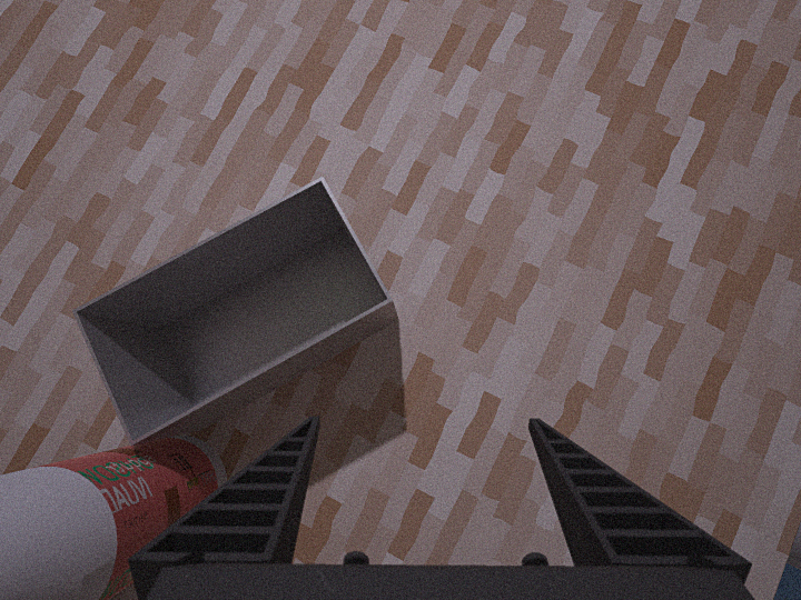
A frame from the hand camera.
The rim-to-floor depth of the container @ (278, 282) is 0.081 metres.
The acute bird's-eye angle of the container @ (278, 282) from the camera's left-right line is 29 degrees.
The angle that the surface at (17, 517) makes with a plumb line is 29 degrees.
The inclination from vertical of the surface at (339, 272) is 90 degrees.
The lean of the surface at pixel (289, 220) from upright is 0 degrees.
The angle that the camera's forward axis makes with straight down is 10 degrees.
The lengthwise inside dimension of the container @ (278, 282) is 0.150 metres.
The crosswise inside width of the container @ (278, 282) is 0.077 metres.
